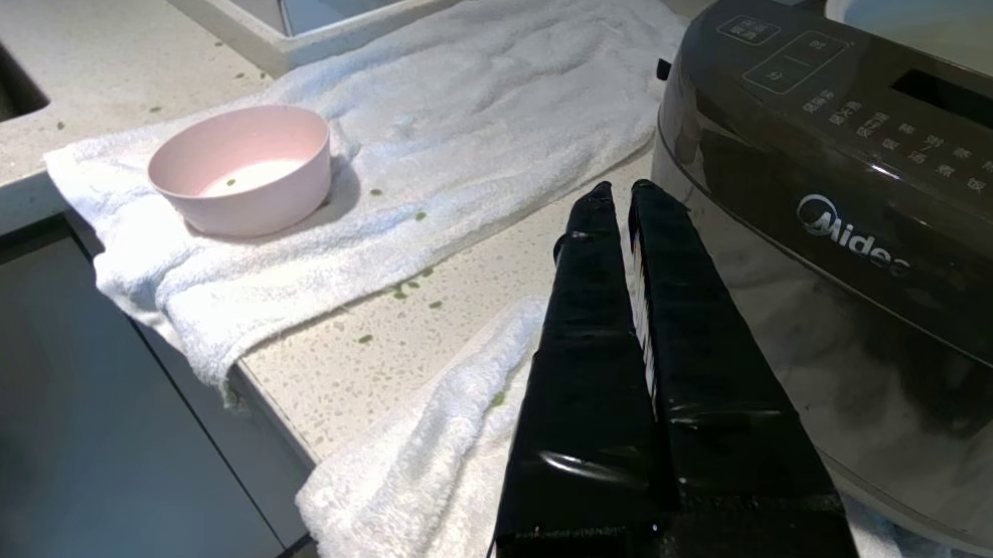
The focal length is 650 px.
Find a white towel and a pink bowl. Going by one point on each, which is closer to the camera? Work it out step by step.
White towel: at (495, 101), depth ≈ 58.9 cm
Pink bowl: at (218, 158), depth ≈ 48.3 cm
Depths: 48.3 < 58.9
Answer: pink bowl
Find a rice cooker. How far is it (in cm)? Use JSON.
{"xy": [938, 151], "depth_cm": 19.7}
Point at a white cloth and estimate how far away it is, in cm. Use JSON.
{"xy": [397, 500], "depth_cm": 30.0}
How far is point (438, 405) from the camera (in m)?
0.34
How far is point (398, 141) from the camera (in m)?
0.53
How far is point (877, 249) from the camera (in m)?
0.20
